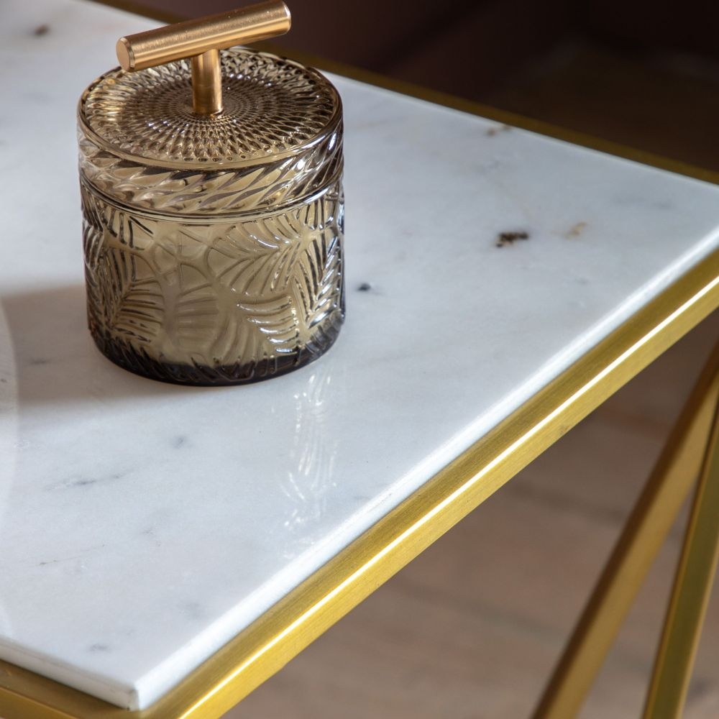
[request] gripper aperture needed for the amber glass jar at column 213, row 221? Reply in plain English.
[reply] 3.4 inches, roughly.
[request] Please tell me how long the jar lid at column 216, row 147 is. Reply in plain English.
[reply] Roughly 3.4 inches at its longest.
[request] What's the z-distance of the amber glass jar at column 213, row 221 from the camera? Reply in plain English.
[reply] Looks like 24.1 inches.
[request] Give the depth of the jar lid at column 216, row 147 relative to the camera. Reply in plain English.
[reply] Maybe 24.0 inches.
